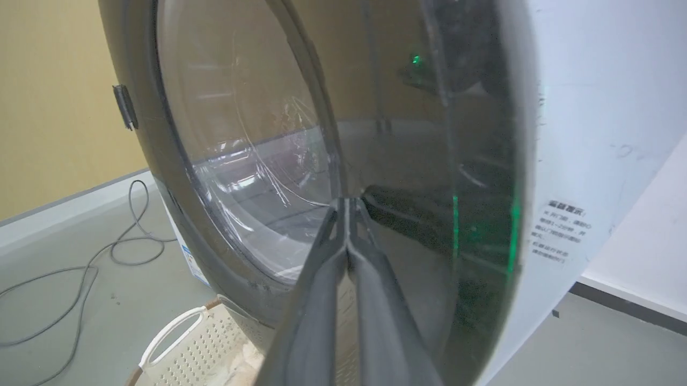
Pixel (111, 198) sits 0.926 m from the camera.
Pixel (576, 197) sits 0.164 m from the camera.
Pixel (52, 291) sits 0.617 m from the camera.
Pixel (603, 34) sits 0.128 m from the camera.
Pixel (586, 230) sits 0.169 m from the camera.
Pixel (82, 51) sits 0.722 m from the camera.
